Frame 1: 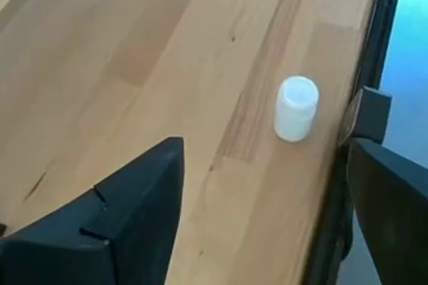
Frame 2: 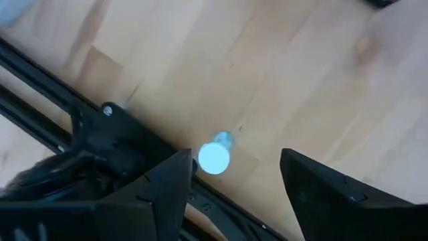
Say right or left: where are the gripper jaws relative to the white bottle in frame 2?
Right
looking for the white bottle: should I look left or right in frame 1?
Right
